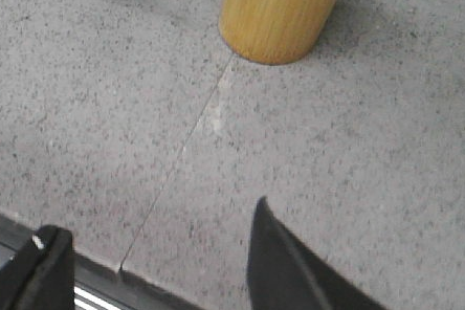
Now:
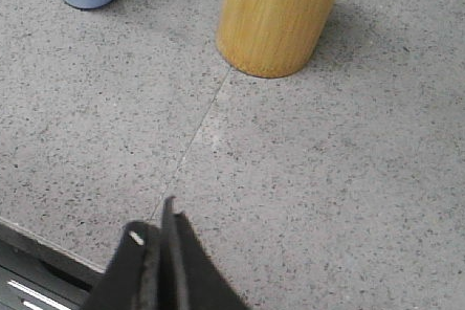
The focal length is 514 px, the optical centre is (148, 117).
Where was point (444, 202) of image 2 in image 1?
[446, 194]
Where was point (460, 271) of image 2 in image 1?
[459, 264]
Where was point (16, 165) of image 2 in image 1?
[15, 155]
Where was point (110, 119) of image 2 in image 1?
[110, 108]
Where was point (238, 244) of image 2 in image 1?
[237, 235]
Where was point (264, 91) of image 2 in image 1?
[267, 79]
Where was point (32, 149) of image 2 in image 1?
[31, 138]
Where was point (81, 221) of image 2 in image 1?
[80, 212]
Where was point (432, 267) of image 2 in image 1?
[430, 261]
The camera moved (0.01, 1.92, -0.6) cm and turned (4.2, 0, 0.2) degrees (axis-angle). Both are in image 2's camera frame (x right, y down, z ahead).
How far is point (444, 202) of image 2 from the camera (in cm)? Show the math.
Same point in image 1: (446, 194)
Lens distortion: small
With the camera's turn undone = (446, 194) rotated by (-4.2, 0, -0.2) degrees = (450, 232)
Parallax in y = 232 − 202 = 30 px
Pixels from centre = 232 − 117 = 115 px
Depth = (focal length × move down − pixels from centre × move ahead) ÷ parallax = (514 × 1.92 − 115 × (-0.6)) ÷ 30 = (986.88 − (-69)) ÷ 30 = 1055.88 ÷ 30 = 35.2 cm
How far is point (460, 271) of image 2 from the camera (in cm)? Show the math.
Same point in image 1: (459, 264)
Lens distortion: small
With the camera's turn undone = (459, 264) rotated by (-4.2, 0, -0.2) degrees = (467, 305)
Parallax in y = 305 − 271 = 34 px
Pixels from centre = 305 − 117 = 188 px
Depth = (focal length × move down − pixels from centre × move ahead) ÷ parallax = (514 × 1.92 − 188 × (-0.6)) ÷ 34 = (986.88 − (-112.8)) ÷ 34 = 1099.68 ÷ 34 = 32.3 cm
